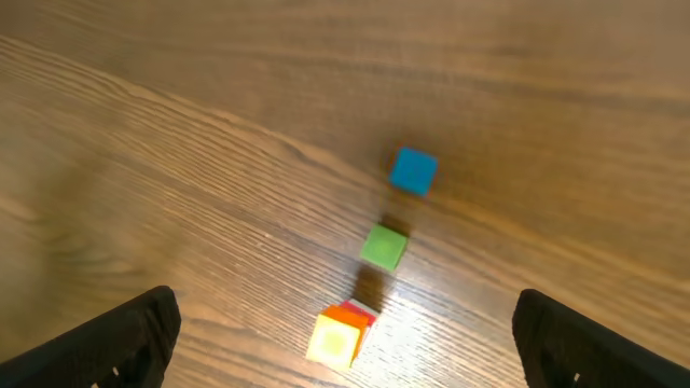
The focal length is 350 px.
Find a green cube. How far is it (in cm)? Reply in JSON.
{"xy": [384, 247], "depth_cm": 25.1}
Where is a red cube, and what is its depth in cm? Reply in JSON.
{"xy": [364, 313], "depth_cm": 24.2}
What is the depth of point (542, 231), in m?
0.255
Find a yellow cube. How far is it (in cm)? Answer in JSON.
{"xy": [333, 338], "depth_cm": 20.6}
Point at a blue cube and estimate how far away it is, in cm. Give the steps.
Position in the image: (413, 170)
Edges: (392, 163), (433, 178)
Apparent size = √((433 - 392)² + (178 - 163)²) = 44 px
Physical size ≈ 3.2 cm
Depth = focal length · physical size / apparent size = 350 · 3.2 / 44 = 25.5 cm
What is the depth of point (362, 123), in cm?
29.4
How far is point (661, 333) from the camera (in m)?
0.233
